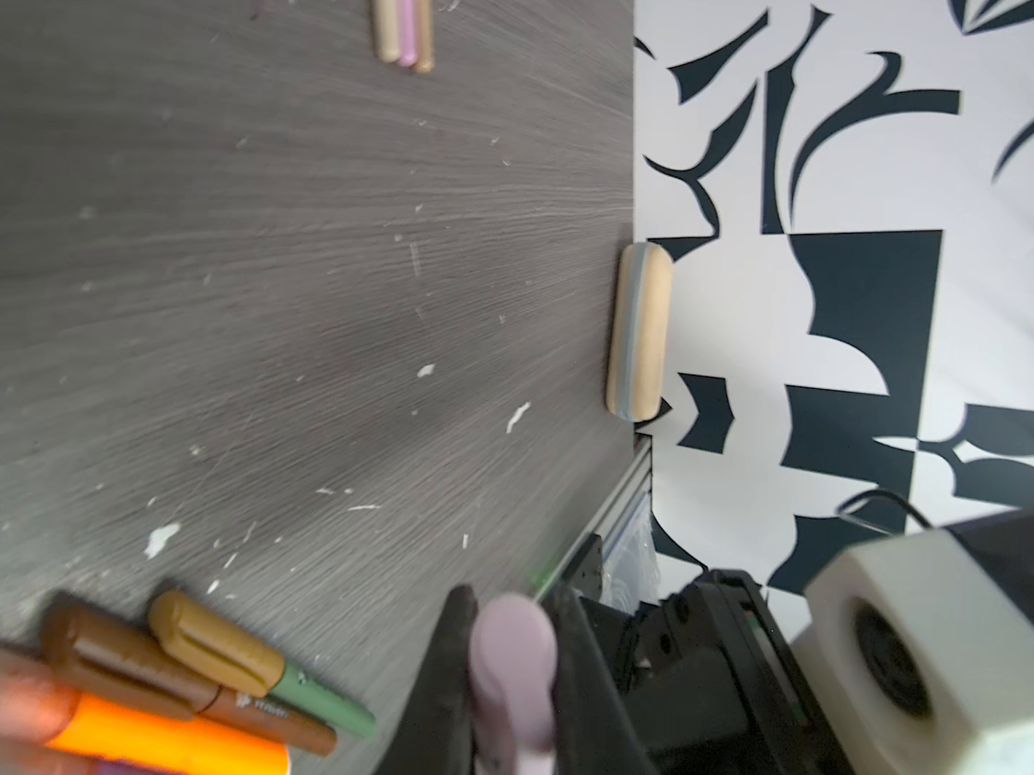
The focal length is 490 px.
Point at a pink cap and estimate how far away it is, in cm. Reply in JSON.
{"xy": [510, 639], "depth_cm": 7.6}
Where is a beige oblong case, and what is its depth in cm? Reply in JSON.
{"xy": [646, 265], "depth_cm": 50.6}
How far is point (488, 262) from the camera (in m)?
0.319
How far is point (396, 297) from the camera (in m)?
0.250
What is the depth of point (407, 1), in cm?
22.9
